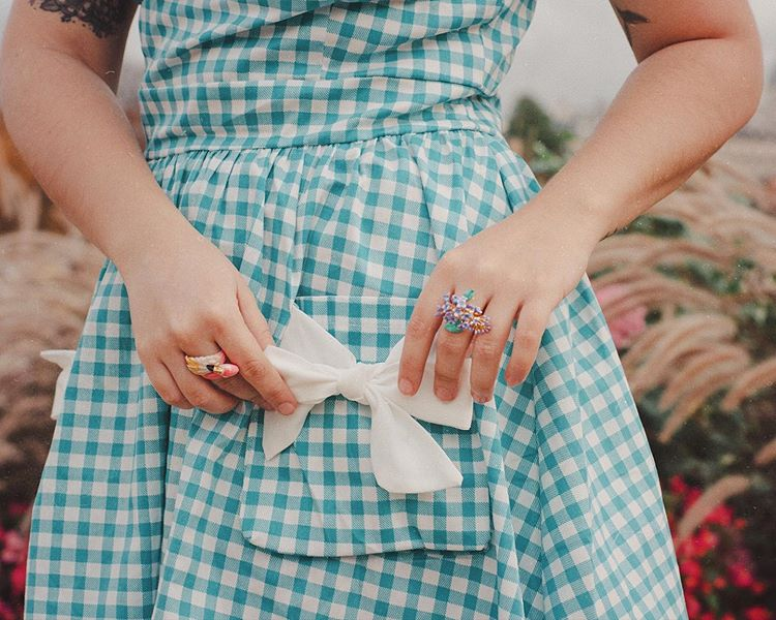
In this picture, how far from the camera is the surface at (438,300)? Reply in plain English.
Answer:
97.5 centimeters, roughly.
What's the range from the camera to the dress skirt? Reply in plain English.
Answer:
That's 100.9 centimeters.
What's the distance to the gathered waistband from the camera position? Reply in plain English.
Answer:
Roughly 109.7 centimeters from the viewpoint.
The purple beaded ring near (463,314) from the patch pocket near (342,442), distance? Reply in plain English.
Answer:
14.3 centimeters or so.
